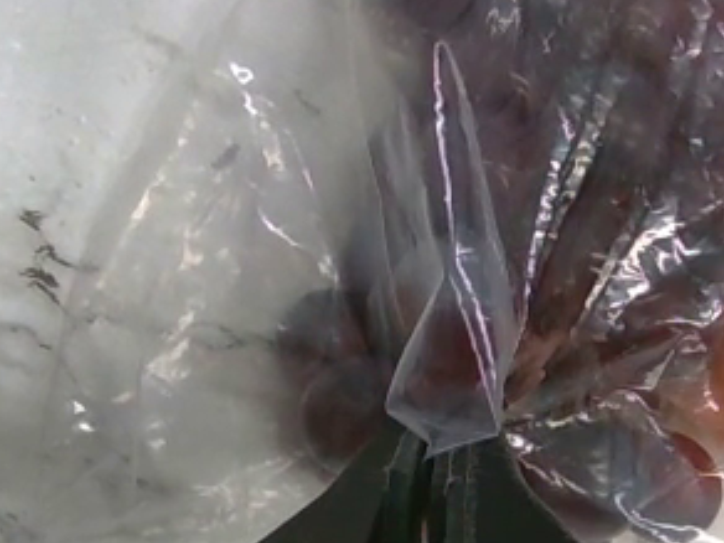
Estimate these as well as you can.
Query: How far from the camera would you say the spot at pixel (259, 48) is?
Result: Roughly 188 mm from the viewpoint.
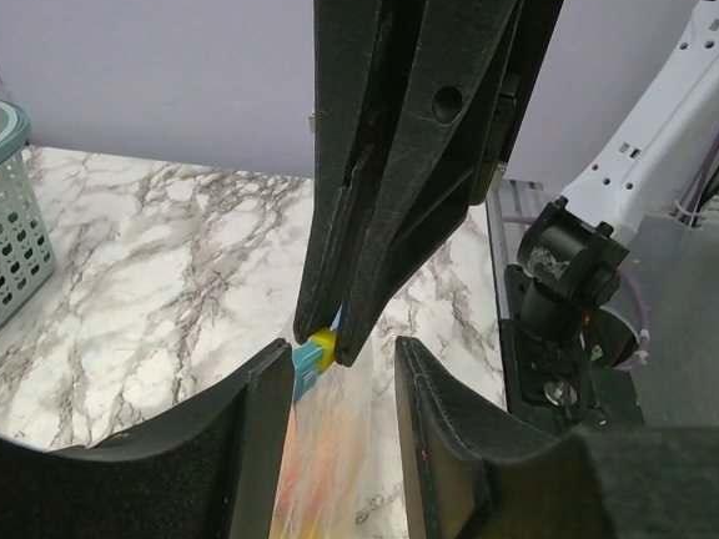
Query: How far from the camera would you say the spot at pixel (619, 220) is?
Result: Roughly 400 mm from the viewpoint.
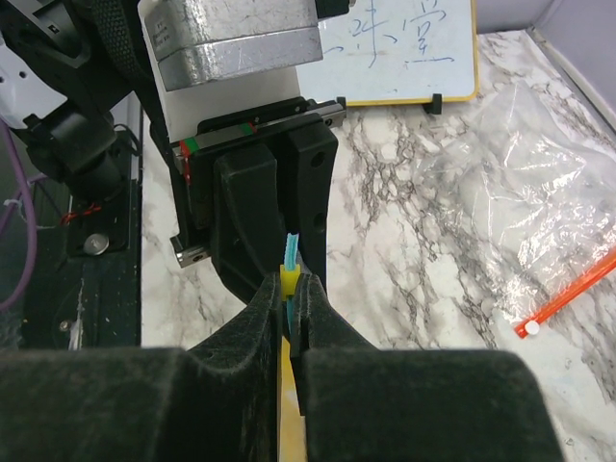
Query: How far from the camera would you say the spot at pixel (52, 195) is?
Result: Roughly 498 mm from the viewpoint.
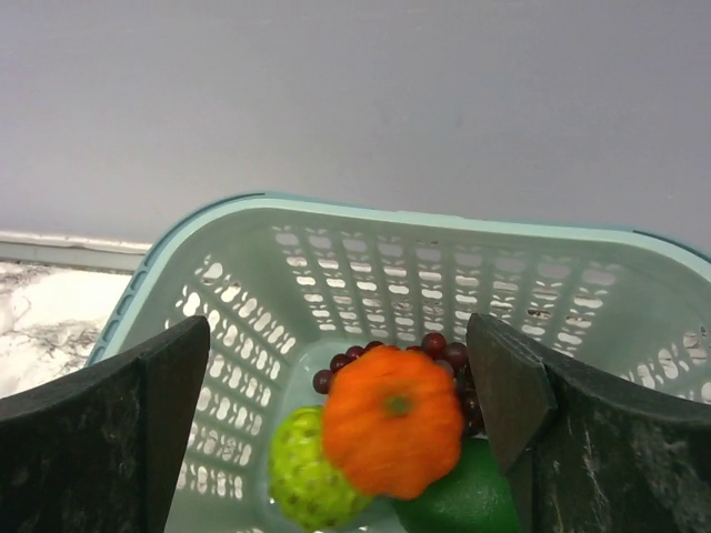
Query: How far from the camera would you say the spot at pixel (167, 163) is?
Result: Roughly 356 mm from the viewpoint.
